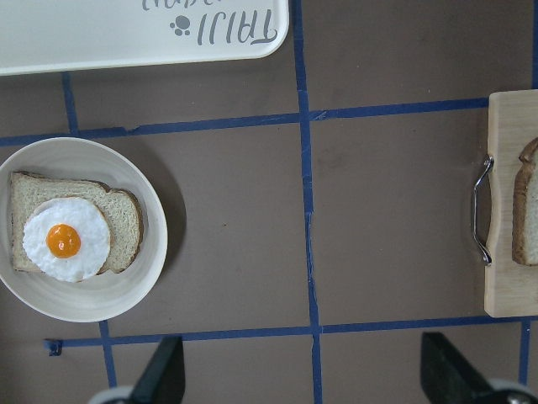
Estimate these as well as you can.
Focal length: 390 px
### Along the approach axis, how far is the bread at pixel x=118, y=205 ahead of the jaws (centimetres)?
25.5 cm

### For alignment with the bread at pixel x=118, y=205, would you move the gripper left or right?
Left

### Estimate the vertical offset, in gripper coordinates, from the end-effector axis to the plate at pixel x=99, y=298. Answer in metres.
0.080 m down

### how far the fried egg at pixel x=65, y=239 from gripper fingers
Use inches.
13.0 in

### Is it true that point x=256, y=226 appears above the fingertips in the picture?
Yes

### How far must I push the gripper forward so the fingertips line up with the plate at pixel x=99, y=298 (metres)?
0.269 m

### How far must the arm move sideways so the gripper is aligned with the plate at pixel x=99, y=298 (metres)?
0.204 m left

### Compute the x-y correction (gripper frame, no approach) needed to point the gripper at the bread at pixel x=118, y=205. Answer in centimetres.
17.2 cm left, then 2.6 cm up

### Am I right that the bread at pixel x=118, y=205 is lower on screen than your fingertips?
No

